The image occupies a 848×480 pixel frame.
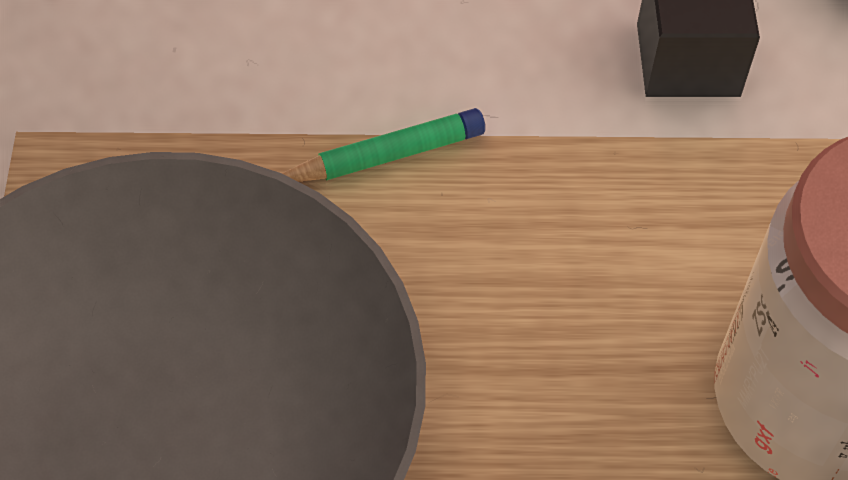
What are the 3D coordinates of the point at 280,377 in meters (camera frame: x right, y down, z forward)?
(-0.050, 0.048, 0.506)

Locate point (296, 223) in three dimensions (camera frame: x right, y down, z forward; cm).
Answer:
(-4.5, -0.6, 51.0)

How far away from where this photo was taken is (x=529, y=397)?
508mm

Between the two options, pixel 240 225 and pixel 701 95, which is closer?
pixel 240 225

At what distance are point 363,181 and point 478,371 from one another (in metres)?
0.092

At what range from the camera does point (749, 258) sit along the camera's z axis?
541mm

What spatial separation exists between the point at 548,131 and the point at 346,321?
0.126 m

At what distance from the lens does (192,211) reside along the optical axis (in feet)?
1.704

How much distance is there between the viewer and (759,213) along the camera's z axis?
55.2cm

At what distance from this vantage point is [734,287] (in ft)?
1.752

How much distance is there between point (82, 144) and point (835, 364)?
0.299 metres

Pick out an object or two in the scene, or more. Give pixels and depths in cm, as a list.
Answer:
- pen (391, 146): 55.4 cm

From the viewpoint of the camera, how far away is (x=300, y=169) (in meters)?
0.549

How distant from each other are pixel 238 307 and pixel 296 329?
0.079 ft

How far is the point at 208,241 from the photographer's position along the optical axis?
1.709 ft

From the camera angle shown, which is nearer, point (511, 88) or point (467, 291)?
point (467, 291)

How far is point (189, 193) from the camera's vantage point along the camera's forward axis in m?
0.517

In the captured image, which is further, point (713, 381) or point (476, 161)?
point (476, 161)
